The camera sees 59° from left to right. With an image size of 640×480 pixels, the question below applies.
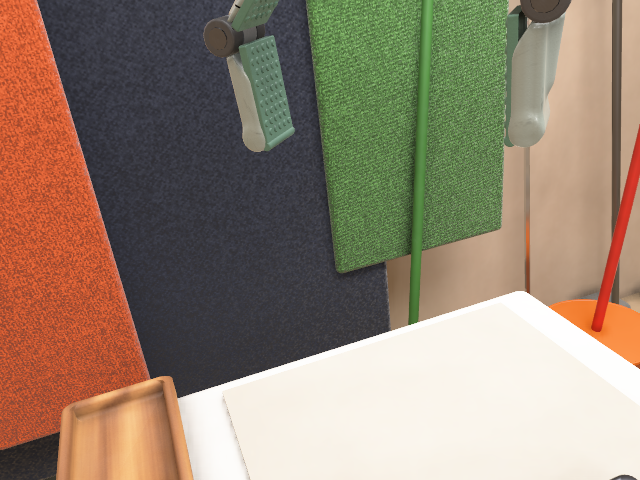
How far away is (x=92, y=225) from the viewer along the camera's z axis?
1.097 meters

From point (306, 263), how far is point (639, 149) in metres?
0.852

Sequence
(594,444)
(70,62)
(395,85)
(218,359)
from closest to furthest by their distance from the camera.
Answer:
(594,444) < (70,62) < (395,85) < (218,359)

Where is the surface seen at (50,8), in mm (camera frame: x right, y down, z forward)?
(-492, -422, 1026)

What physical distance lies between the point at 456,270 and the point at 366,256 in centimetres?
57.3

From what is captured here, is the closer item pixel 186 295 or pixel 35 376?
pixel 35 376

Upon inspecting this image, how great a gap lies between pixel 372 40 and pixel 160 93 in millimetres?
471

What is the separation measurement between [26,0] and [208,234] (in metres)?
0.577

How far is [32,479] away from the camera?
137.2 cm

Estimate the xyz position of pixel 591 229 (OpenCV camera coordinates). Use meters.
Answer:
(0.989, -0.038, 2.049)

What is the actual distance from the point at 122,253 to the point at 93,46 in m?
0.433

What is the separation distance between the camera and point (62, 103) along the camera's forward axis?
1002mm

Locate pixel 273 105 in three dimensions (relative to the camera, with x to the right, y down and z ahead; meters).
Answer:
(-0.020, -0.058, 0.242)

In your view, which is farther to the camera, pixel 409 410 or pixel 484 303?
pixel 484 303

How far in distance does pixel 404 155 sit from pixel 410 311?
427 millimetres

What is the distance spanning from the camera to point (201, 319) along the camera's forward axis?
53.90 inches

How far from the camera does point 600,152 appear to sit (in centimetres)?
192.7

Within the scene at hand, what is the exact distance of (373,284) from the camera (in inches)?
59.41

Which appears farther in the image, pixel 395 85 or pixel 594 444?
pixel 395 85

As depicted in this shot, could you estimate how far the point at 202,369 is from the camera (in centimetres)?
142.3

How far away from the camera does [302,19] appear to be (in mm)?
1188

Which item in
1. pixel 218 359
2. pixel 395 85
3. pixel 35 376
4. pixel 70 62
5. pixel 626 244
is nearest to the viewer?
pixel 70 62

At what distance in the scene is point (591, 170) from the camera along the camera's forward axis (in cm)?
194.3
